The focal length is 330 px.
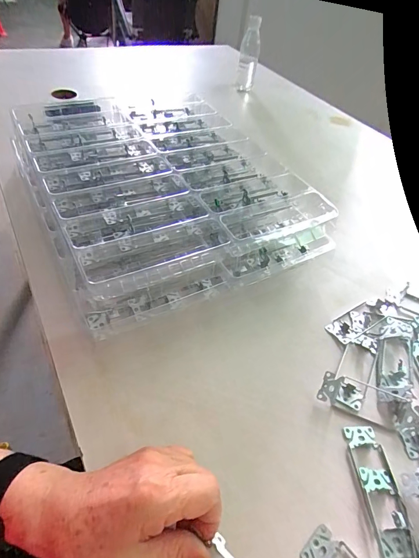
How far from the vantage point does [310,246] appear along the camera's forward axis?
0.433 m

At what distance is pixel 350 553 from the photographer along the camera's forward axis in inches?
10.89

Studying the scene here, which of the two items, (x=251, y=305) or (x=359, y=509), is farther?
(x=251, y=305)

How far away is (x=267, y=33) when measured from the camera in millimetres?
814

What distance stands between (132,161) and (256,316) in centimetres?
29.2

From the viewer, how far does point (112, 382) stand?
0.352 meters

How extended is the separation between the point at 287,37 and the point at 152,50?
452mm

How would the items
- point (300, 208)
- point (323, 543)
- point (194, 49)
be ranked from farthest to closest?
point (194, 49) → point (300, 208) → point (323, 543)

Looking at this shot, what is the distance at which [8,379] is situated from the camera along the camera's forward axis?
3.483ft

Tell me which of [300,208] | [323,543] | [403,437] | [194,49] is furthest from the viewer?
[194,49]

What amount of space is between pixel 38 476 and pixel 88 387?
0.100 metres

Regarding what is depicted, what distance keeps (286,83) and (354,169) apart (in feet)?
1.249

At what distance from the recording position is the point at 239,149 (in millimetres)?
565

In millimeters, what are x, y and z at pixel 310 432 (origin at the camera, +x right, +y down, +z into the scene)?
(105, 160, 344)

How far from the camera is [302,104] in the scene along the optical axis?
905 mm

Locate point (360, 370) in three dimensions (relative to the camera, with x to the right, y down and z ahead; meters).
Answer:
(0.182, 0.111, 0.398)

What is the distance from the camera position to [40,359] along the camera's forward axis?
1.103m

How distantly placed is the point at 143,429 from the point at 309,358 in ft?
0.683

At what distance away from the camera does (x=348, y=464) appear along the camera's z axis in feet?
1.062

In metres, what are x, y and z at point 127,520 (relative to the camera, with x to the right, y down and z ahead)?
(-0.055, 0.162, 0.222)

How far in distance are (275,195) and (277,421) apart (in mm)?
305

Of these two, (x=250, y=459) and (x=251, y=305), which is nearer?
(x=250, y=459)
